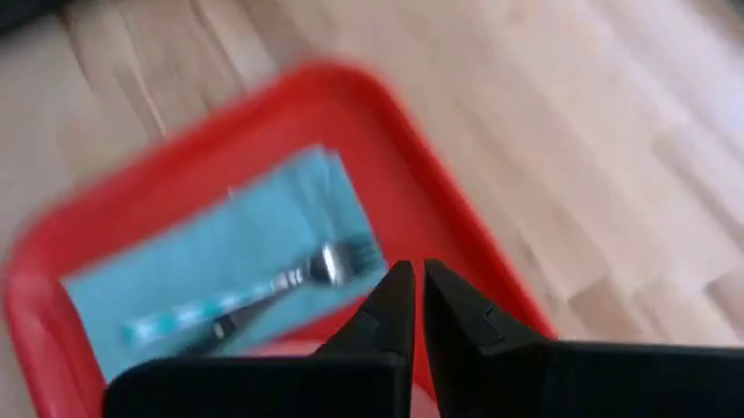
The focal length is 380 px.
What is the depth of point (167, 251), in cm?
31.0
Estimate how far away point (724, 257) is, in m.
0.285
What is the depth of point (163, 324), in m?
0.297
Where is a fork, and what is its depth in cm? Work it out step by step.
Position in the image: (344, 259)
Opposite edges: (124, 327), (379, 251)
Size in pixels = sqrt((379 - 124)**2 + (327 - 251)**2) = 266 px
Actual size ~ 21.4 cm
Distance from the camera = focal length * actual size / size in pixels = 380 * 21.4 / 266 = 30.6 cm
